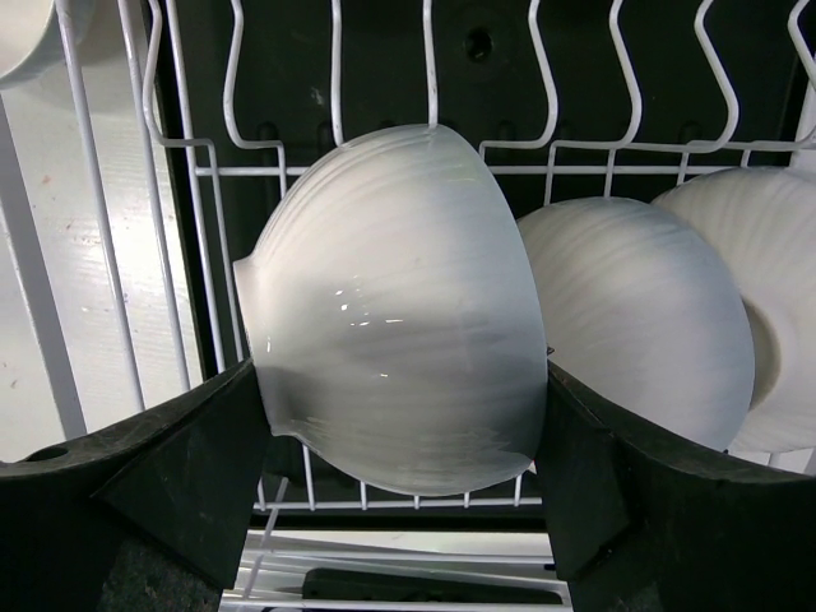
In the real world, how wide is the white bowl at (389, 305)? 7.2 cm
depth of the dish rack 24.3 cm
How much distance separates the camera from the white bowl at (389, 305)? 11.5 cm
